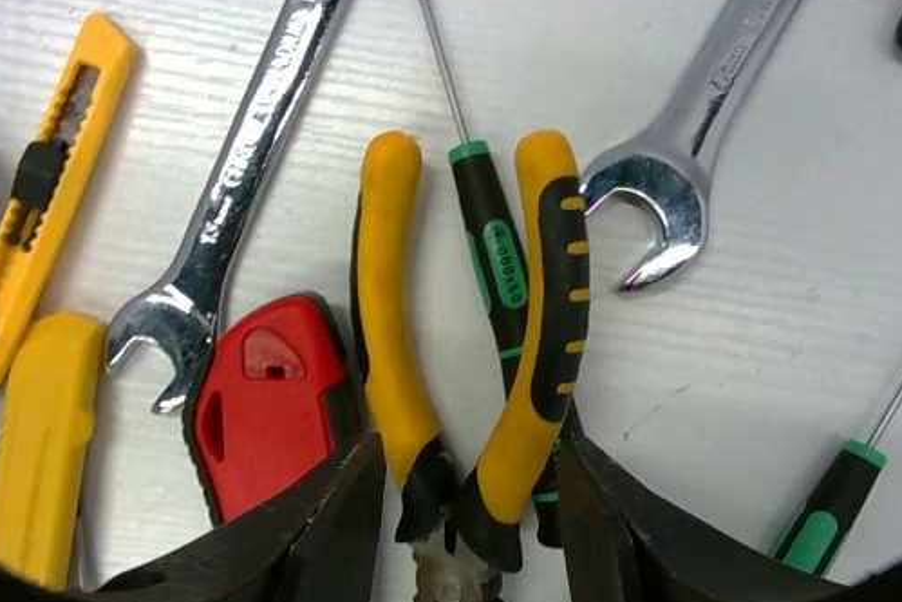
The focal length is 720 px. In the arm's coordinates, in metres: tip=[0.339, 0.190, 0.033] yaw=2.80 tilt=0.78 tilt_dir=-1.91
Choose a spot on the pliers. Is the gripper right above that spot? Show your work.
Pliers: at (460, 526)
Spot straight below the gripper: (469, 426)
Error right in the image ≈ -0.002 m
Error up in the image ≈ -0.021 m
Image right, in the arm's axes = (cos(yaw), sin(yaw)) = (cos(2.80), sin(2.80)) = (-0.942, 0.335)
Image up, in the arm's axes = (-sin(yaw), cos(yaw)) = (-0.335, -0.942)
Move = error right × image right + error up × image up = -0.002 × (-0.942, 0.335) + (-0.021) × (-0.335, -0.942) = (0.009, 0.019) m
Goal = tip + move = (0.339, 0.190) + (0.009, 0.019) = (0.348, 0.209) m
Length of the move = √(0.009² + 0.019²) = 0.021 m
Lined up (within 0.02 m)? 0.021 ≥ 0.02, so no
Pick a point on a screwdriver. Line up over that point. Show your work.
Screwdriver: at (808, 548)
Spot straight below the gripper: (469, 426)
Error right in the image ≈ 0.082 m
Error up in the image ≈ -0.029 m
Image right, in the arm's axes = (cos(yaw), sin(yaw)) = (cos(2.80), sin(2.80)) = (-0.942, 0.335)
Image up, in the arm's axes = (-sin(yaw), cos(yaw)) = (-0.335, -0.942)
Move = error right × image right + error up × image up = 0.082 × (-0.942, 0.335) + (-0.029) × (-0.335, -0.942) = (-0.068, 0.055) m
Goal = tip + move = (0.339, 0.190) + (-0.068, 0.055) = (0.271, 0.245) m
Length of the move = √((-0.068)² + 0.055²) = 0.087 m
Lined up before moving (within 0.02 m)? 0.087 ≥ 0.02, so no
